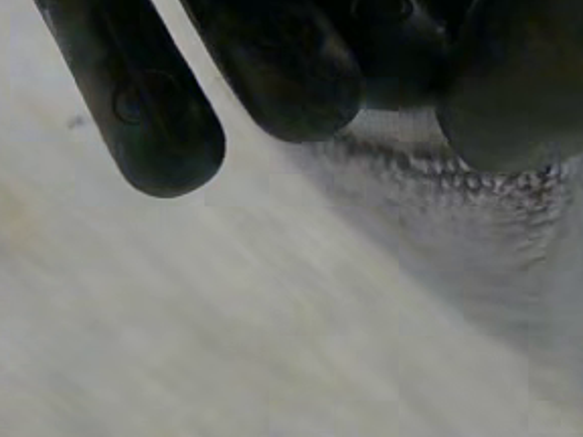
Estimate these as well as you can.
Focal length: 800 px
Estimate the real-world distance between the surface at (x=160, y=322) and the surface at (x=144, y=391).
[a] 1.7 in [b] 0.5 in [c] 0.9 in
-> [a] 1.7 in
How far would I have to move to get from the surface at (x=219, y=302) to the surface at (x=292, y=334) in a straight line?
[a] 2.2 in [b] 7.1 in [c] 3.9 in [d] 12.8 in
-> [a] 2.2 in
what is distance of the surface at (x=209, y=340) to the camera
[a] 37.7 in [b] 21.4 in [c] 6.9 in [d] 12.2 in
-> [b] 21.4 in
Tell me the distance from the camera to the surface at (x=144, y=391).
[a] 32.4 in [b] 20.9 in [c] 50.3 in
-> [b] 20.9 in
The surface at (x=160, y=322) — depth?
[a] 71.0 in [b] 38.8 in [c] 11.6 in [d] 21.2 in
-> [d] 21.2 in
